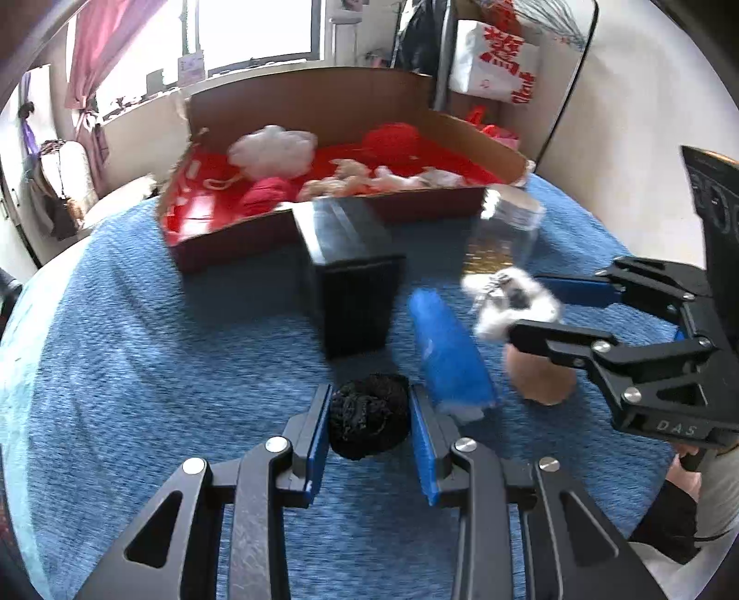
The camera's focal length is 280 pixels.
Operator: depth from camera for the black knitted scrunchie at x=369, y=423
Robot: 10 centimetres
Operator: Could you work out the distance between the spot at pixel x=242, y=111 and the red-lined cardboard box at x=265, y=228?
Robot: 27 centimetres
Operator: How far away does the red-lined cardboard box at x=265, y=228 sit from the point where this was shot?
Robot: 19 centimetres
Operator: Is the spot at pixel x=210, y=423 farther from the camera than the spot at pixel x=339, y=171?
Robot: No
